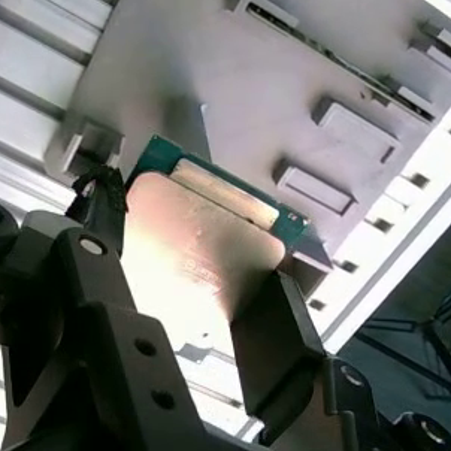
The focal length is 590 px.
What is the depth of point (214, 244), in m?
0.15
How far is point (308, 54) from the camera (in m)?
0.36
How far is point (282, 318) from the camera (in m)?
0.15
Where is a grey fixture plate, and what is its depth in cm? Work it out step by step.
Location: (181, 53)
Edge pixels: (111, 19), (407, 158)
Size in pixels = √((407 - 111)² + (158 - 19)²) = 327 px
Physical size ≈ 21.4 cm
Distance from the camera = focal length × physical size / size in pixels = 590 × 21.4 / 327 = 38.6 cm
